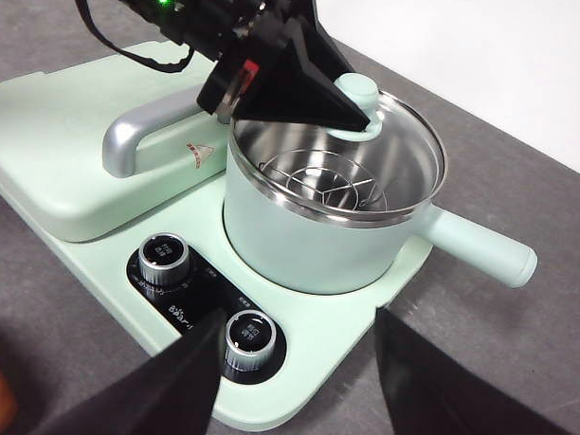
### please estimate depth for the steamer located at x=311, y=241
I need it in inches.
10.9

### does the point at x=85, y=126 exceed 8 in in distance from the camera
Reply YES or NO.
YES

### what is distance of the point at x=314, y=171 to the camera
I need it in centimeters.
36.9

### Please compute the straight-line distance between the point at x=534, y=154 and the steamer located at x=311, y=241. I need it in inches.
18.9

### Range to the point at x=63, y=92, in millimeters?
375

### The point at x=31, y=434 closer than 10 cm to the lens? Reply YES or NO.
NO

